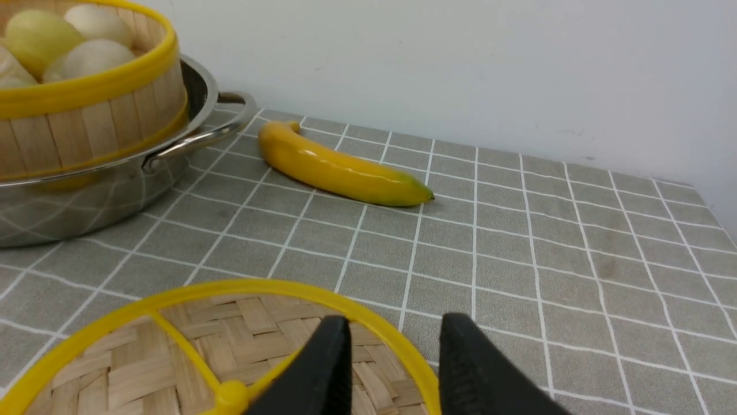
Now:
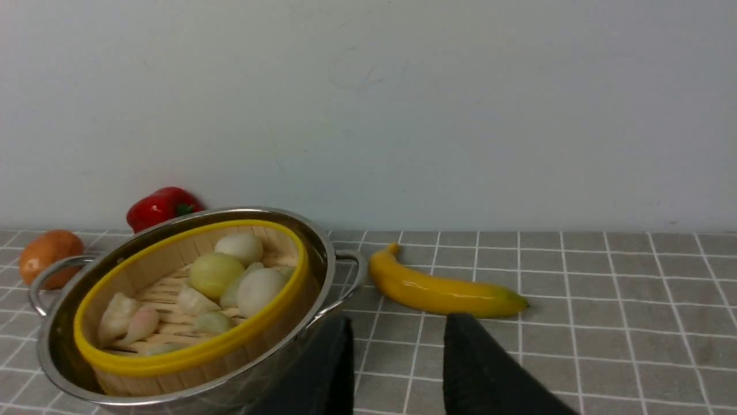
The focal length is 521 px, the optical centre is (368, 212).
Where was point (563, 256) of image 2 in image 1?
[476, 167]
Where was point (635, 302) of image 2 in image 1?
[542, 216]
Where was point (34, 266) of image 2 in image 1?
out of view
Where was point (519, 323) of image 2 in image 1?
[419, 215]
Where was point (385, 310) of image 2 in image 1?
[269, 182]
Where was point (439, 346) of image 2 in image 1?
[325, 223]
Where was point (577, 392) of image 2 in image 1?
[470, 284]
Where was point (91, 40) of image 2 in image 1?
out of view
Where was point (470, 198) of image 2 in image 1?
[389, 90]
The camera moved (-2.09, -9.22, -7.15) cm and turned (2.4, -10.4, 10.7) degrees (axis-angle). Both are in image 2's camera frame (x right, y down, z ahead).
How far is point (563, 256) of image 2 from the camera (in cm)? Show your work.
In image 1: (476, 167)
Lens distortion: small
Without the rotation = (476, 167) rotated by (-2.4, 10.4, -10.7) degrees = (570, 158)
Parallax in y = 158 - 256 = -98 px
Pixels from centre = 158 - 212 = -54 px
Depth = (focal length * move down - pixels from centre * move ahead) / parallax = (521 * (-9.22) - (-54) * (-7.15)) / (-98) = (-4803.62 - 386.1) / (-98) = -5189.72 / (-98) = 53.0 cm
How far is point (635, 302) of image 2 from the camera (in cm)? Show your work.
In image 1: (542, 216)
Lens distortion: small
Without the rotation = (542, 216) rotated by (-2.4, 10.4, -10.7) degrees = (654, 195)
Parallax in y = 195 - 302 = -107 px
Pixels from centre = 195 - 212 = -17 px
Depth = (focal length * move down - pixels from centre * move ahead) / parallax = (521 * (-9.22) - (-17) * (-7.15)) / (-107) = (-4803.62 - 121.55) / (-107) = -4925.17 / (-107) = 46.0 cm
